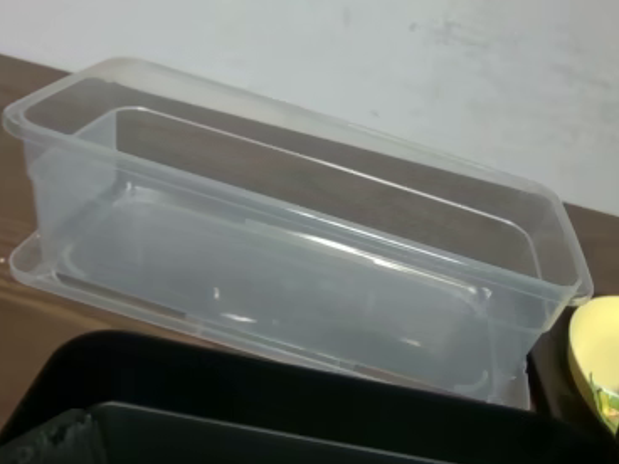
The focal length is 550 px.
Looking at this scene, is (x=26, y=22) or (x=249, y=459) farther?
(x=26, y=22)

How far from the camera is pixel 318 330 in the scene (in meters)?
0.325

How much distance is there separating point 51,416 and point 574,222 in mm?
521

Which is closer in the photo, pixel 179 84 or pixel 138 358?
pixel 138 358

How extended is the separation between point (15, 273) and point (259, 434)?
178 millimetres

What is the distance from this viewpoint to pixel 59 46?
59.4 centimetres

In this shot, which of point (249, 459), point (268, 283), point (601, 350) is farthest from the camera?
point (601, 350)

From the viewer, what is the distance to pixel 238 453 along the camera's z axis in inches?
10.51

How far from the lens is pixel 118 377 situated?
0.904 ft

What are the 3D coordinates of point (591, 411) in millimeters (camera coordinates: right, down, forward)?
(181, 115, 332)

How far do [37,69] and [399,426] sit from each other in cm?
54.0

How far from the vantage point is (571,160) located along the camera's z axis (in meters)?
0.582

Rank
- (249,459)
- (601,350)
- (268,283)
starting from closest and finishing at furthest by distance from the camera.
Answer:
(249,459)
(268,283)
(601,350)

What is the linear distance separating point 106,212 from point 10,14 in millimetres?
399

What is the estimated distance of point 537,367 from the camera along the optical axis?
1.184 feet

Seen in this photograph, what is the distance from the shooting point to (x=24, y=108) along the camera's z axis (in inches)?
11.64

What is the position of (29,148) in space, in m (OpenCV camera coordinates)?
(-0.142, -0.042, 0.292)

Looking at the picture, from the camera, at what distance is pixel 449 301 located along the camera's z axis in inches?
11.31

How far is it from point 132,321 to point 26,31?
0.415 m

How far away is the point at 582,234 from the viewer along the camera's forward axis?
21.67 inches

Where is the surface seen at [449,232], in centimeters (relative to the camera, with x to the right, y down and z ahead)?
(10.6, 0.1, 40.2)

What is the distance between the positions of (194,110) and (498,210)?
0.236 metres

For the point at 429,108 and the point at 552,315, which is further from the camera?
the point at 429,108
